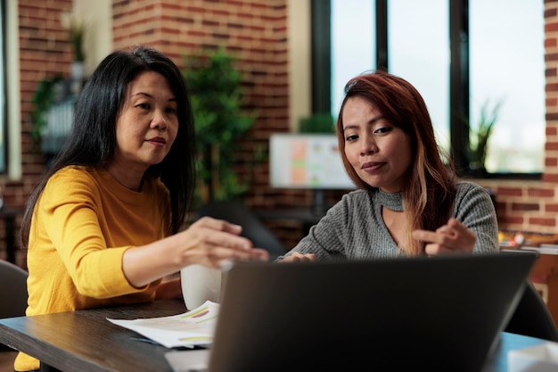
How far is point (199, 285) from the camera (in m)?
2.47
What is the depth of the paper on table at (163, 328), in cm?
229.5
